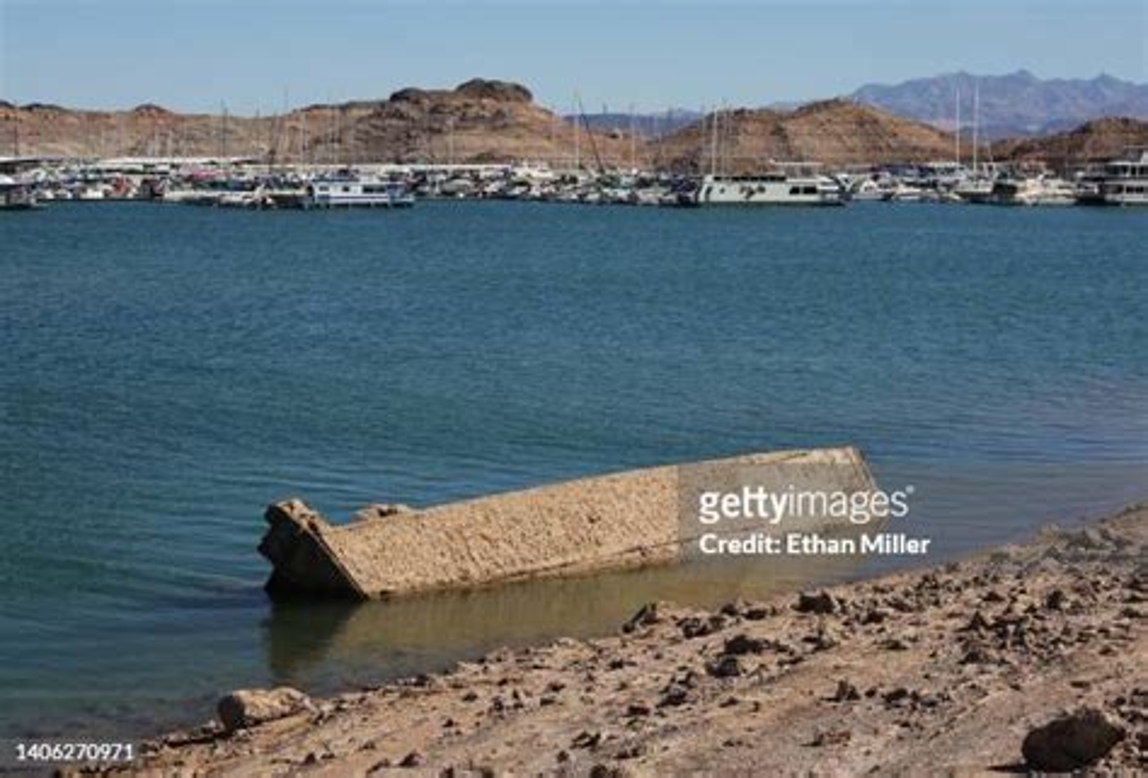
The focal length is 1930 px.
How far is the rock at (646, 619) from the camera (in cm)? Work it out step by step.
Opposite edges: (622, 626), (666, 612)
Real span: about 37.0 cm
Span in the image = sqrt((666 - 622)^2 + (626 - 612)^2) = 46 px
Depth = focal length * real span / span in the image = 1930 * 37.0 / 46 = 1552.4 cm
